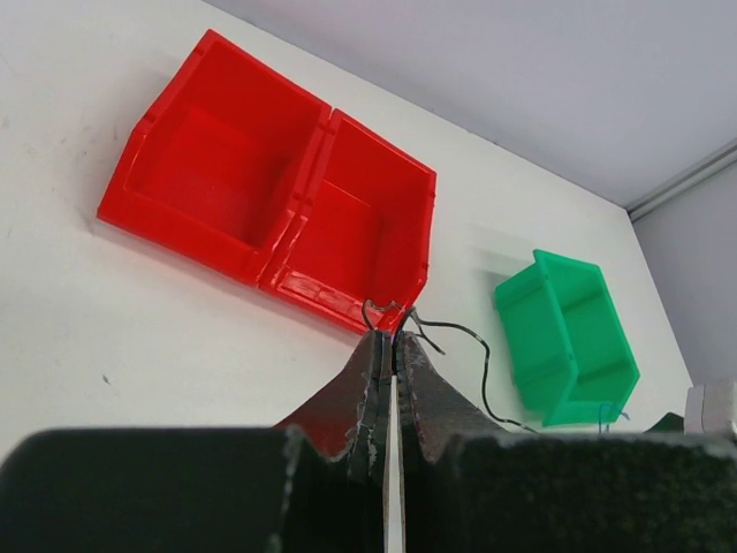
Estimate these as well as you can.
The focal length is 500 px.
distance camera the spot at column 281, row 186
Answer:
Around 16.9 inches.
How far is the spot at column 220, row 363 from me, looking through this camera?
Answer:
Close to 14.7 inches.
What's farther from the viewpoint: the spot at column 674, row 119 or the spot at column 89, row 186?
Answer:
My answer is the spot at column 674, row 119.
Does the spot at column 158, row 347 or the spot at column 496, row 70 sit farther from the camera?
Answer:
That's the spot at column 496, row 70.
Give me the depth of the spot at column 366, row 260.
Answer:
About 19.6 inches from the camera.
Checking: how far is the spot at column 89, row 186 from the spot at column 674, row 119?
Answer:
Roughly 31.3 inches in a straight line.
